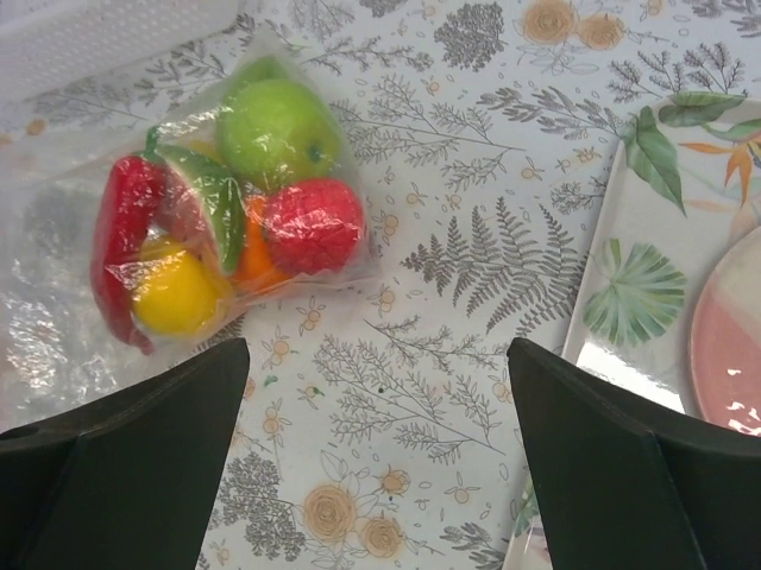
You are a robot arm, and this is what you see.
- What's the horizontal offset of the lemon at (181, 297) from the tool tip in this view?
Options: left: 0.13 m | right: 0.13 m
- left: 0.13 m
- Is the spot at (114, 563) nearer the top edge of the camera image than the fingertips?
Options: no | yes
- no
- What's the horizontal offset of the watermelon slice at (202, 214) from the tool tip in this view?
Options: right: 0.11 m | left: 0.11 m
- left: 0.11 m
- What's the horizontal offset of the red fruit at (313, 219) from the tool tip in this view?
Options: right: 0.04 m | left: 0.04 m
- left: 0.04 m
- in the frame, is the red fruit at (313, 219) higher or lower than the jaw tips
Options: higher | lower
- higher
